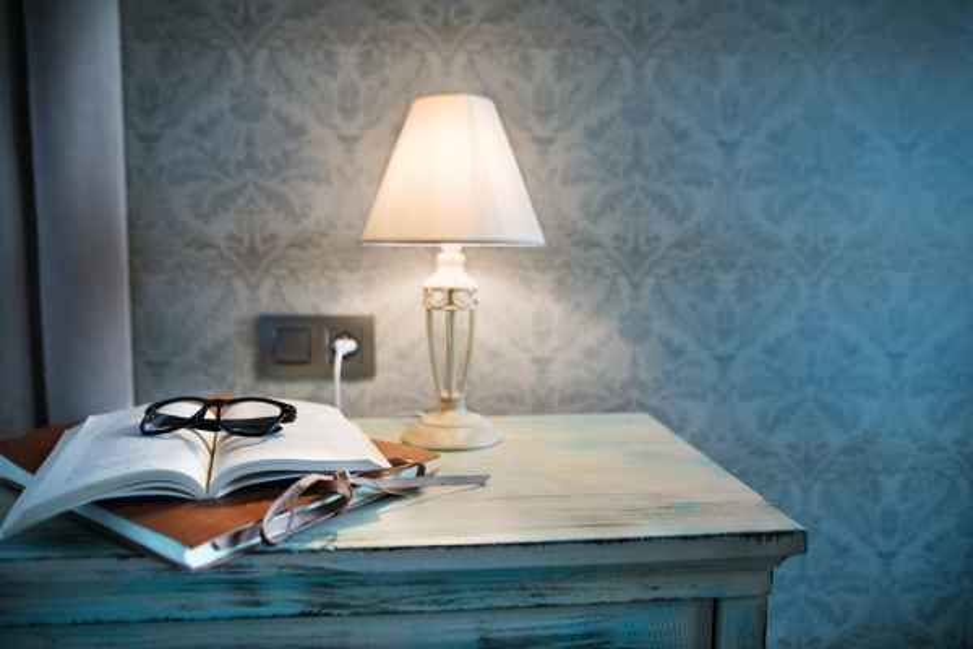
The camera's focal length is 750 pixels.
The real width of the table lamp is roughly 188mm.
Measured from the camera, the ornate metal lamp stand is 857mm away.
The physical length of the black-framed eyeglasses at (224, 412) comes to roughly 144mm.
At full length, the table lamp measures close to 372mm.
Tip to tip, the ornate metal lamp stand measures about 227mm.
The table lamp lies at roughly 762mm from the camera.
